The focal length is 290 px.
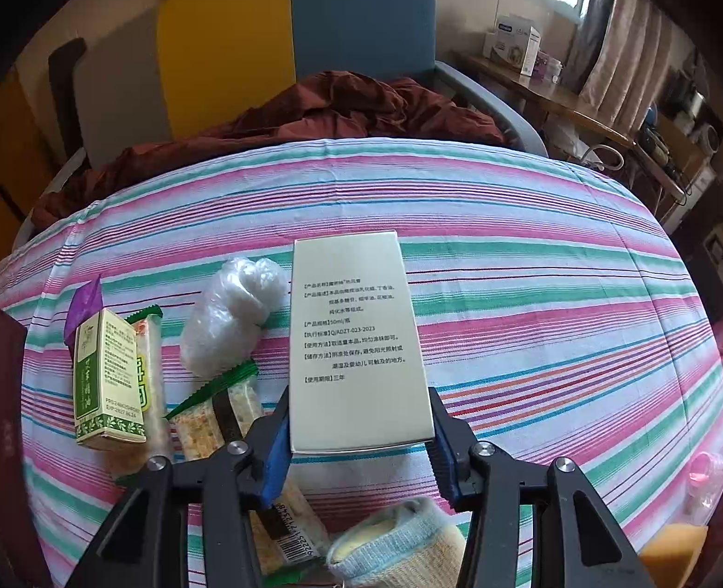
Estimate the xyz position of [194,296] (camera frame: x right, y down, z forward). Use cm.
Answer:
(-11.4, 0.0, 17.1)

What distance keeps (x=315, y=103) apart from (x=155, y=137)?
2.010ft

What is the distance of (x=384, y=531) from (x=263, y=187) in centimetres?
25.7

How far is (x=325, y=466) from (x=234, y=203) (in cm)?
21.2

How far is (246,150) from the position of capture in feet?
0.919

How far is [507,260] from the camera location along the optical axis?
196mm

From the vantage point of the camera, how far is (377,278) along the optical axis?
0.121 meters

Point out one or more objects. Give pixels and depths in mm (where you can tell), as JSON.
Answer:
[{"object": "green-and-white small box", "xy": [108, 378]}, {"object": "purple packet", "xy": [85, 304]}, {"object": "pale printed box", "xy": [356, 346], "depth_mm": 104}, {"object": "rolled sock", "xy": [407, 546], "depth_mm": 71}, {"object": "side table", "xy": [570, 109]}, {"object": "dark red box", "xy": [9, 411]}]

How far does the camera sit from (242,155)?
0.266m

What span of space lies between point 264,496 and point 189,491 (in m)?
0.024

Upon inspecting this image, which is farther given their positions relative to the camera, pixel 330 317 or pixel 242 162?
pixel 242 162

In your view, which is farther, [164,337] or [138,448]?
[164,337]

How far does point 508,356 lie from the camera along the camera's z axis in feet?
0.511

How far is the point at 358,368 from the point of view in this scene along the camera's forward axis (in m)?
0.100

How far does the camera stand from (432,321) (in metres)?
0.167

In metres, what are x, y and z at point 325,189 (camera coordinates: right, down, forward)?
(-0.030, -0.089, 0.229)

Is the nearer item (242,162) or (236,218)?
(236,218)

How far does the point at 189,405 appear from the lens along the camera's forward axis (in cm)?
12.1
